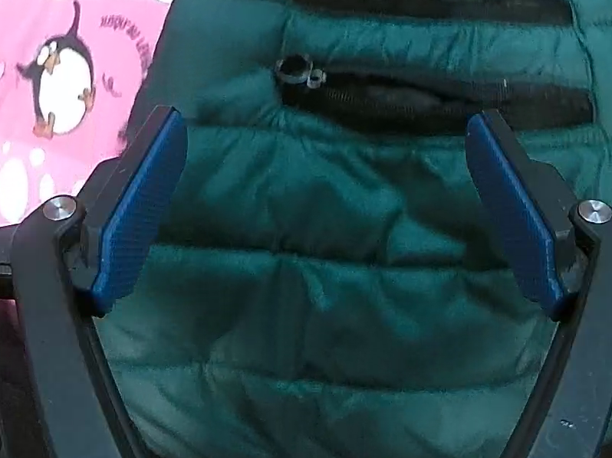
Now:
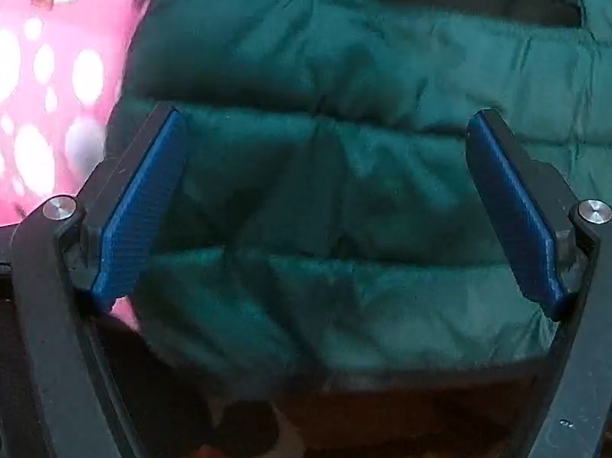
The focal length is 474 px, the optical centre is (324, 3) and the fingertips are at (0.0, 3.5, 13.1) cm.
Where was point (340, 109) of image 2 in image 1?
[302, 246]
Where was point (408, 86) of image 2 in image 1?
[377, 219]
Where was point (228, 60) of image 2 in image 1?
[192, 200]
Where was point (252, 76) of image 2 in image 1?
[214, 215]
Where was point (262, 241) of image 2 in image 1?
[231, 361]
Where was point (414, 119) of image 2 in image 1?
[383, 252]
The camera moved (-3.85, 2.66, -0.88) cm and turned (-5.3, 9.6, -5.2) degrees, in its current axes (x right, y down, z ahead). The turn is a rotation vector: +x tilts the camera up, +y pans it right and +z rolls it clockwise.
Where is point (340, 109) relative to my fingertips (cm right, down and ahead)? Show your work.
In image 1: (302, 246)
Lens distortion: large, but it has little effect on this depth
Corrected for the turn = (302, 246) rotated by (5.3, -9.6, 5.2) degrees = (204, 192)
Disparity in x = 204 - 340 = -136 px
Pixels from centre = 204 - 324 = -120 px
Depth = (focal length × move right - pixels from centre × move ahead) / disparity = (474 × (-3.85) - (-120) × (-0.88)) / (-136) = (-1824.9 - 105.6) / (-136) = -1930.5 / (-136) = 14.2 cm
Right of the camera = (x - centre x) × depth / focal length = (340 - 324) × 14.2 / 474 = 0.5 cm
Down from the camera = (y - centre y) × depth / focal length = (109 - 3) × 14.2 / 474 = 3.2 cm
Offset = (right, down, depth) - fingertips = (0.5, 3.2, 14.2) - (0.0, 3.5, 13.1) = (0.5, -0.3, 1.1) cm
Would closing now pinch that exact spot? maybe
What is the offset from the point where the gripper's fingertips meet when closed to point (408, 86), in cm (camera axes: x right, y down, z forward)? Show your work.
In image 1: (377, 219)
Lens distortion: large, but it has little effect on this depth
Corrected for the turn = (377, 219) rotated by (5.3, -9.6, 5.2) degrees = (280, 168)
Disparity in x = 280 - 408 = -128 px
Pixels from centre = 280 - 324 = -44 px
Depth = (focal length × move right - pixels from centre × move ahead) / disparity = (474 × (-3.85) - (-44) × (-0.88)) / (-128) = (-1824.9 - 38.72) / (-128) = -1863.62 / (-128) = 14.6 cm
Right of the camera = (x - centre x) × depth / focal length = (408 - 324) × 14.6 / 474 = 2.6 cm
Down from the camera = (y - centre y) × depth / focal length = (86 - 3) × 14.6 / 474 = 2.6 cm
Offset = (right, down, depth) - fingertips = (2.6, 2.6, 14.6) - (0.0, 3.5, 13.1) = (2.6, -0.9, 1.5) cm
Would closing now pinch that exact spot? no
